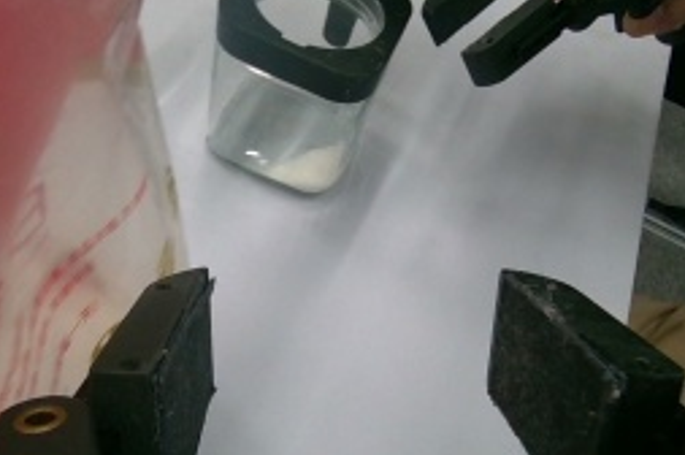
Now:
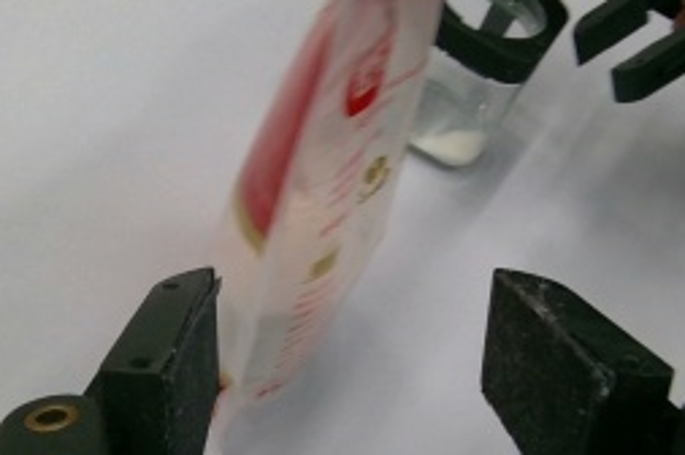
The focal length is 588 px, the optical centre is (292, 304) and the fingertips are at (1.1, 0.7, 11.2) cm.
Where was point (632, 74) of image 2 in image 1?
[485, 56]
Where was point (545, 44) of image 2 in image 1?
[388, 44]
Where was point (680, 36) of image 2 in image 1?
[533, 7]
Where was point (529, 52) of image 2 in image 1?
[367, 64]
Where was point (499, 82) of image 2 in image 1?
[340, 102]
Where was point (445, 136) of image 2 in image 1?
[300, 159]
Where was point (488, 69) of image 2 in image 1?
[325, 90]
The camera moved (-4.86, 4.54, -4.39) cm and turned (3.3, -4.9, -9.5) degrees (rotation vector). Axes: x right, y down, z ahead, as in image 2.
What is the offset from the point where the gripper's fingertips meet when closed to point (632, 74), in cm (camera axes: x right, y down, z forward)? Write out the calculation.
In image 1: (485, 56)
Lens distortion: small
With the camera's turn undone = (485, 56) rotated by (-3.3, 4.9, 9.5) degrees = (574, 127)
Shift in x = 574 − 632 = -58 px
Pixels from centre = 574 − 292 = 282 px
Depth = (focal length × move right − pixels from centre × move ahead) / shift = (588 × (-4.86) − 282 × (-4.39)) / (-58) = (-2857.68 − (-1237.98)) / (-58) = -1619.7 / (-58) = 27.9 cm
Right of the camera ≈ 16.3 cm
Down from the camera ≈ -11.1 cm
Offset = (right, down, depth) − fingertips = (16.3, -11.1, 27.9) − (1.1, 0.7, 11.2) = (15.2, -11.8, 16.7) cm
Between the fingers? no
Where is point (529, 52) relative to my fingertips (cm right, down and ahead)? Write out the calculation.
In image 1: (367, 64)
Lens distortion: small
With the camera's turn undone = (367, 64) rotated by (-3.3, 4.9, 9.5) degrees = (452, 118)
Shift in x = 452 − 529 = -77 px
Pixels from centre = 452 − 292 = 160 px
Depth = (focal length × move right − pixels from centre × move ahead) / shift = (588 × (-4.86) − 160 × (-4.39)) / (-77) = (-2857.68 − (-702.4)) / (-77) = -2155.28 / (-77) = 28.0 cm
Right of the camera ≈ 11.4 cm
Down from the camera ≈ -12.2 cm
Offset = (right, down, depth) − fingertips = (11.4, -12.2, 28.0) − (1.1, 0.7, 11.2) = (10.3, -12.9, 16.8) cm
Between the fingers? no
